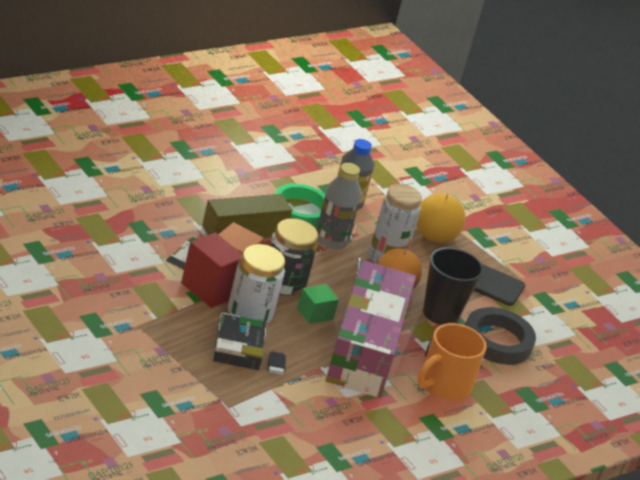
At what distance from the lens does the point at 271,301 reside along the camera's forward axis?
2956mm

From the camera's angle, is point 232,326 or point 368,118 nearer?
point 232,326

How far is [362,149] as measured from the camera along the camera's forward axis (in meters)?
3.234

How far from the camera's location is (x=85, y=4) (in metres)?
3.389

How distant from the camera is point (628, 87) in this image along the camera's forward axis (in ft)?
18.317

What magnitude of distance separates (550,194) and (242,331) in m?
0.782

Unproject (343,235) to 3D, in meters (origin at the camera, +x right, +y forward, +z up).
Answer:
(0.038, 3.175, 0.007)

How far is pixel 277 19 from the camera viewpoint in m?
3.668

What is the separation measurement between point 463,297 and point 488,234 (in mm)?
295

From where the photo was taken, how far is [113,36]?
11.377ft

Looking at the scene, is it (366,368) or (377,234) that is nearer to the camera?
(366,368)

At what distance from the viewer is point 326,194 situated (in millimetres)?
3152

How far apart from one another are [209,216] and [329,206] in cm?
19.1

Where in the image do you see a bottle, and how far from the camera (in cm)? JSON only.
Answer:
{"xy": [339, 208], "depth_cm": 314.2}

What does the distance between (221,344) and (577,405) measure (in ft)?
1.810

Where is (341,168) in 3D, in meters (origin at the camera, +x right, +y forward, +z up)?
(0.034, 3.127, 0.113)

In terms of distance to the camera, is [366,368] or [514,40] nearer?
[366,368]

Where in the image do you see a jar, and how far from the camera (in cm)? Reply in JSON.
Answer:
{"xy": [395, 220], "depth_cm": 311.6}

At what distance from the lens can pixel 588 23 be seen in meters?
5.850
